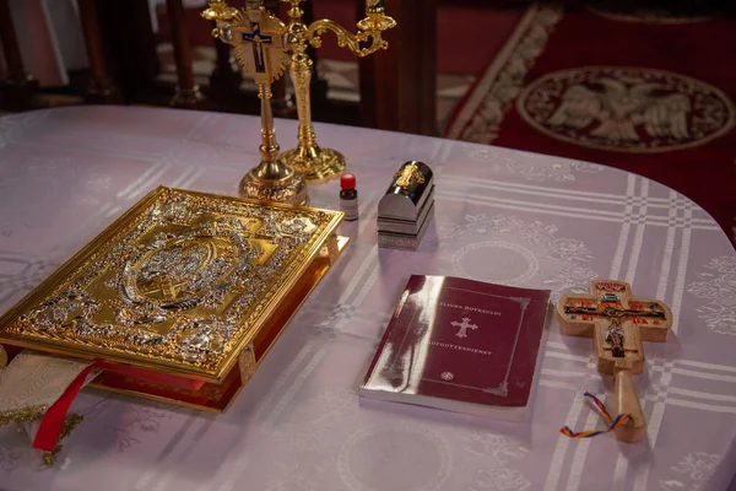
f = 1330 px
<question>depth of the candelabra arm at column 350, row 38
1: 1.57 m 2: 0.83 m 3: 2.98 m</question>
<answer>1</answer>
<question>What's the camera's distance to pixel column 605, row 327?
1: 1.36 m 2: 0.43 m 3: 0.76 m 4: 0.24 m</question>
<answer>1</answer>
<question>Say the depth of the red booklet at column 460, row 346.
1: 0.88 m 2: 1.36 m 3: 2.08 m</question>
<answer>2</answer>
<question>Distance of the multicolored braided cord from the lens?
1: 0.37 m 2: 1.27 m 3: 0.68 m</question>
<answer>2</answer>
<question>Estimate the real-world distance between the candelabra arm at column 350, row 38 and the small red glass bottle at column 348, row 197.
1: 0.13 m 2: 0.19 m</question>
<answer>2</answer>
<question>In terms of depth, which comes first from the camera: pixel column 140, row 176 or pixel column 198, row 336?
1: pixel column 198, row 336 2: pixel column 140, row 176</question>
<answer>1</answer>
